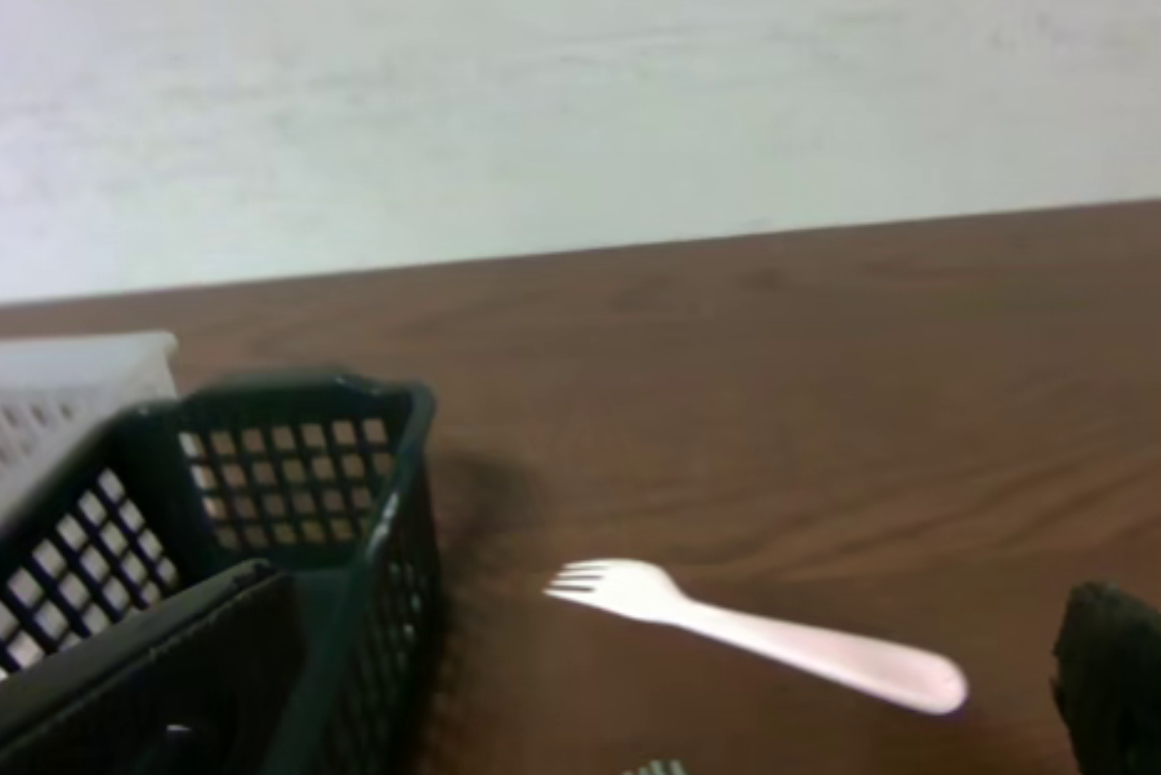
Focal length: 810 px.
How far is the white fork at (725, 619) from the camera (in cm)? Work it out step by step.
Actual span ≈ 15.9 cm
Endpoints: (563, 568), (965, 694)
Span in pixels = sqrt((965 - 563)^2 + (694 - 568)^2) = 421 px
Distance = focal length * actual span / span in pixels = 810 * 15.9 / 421 = 30.6 cm
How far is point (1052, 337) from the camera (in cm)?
46.8
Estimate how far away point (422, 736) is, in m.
0.275
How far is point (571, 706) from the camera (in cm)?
28.0
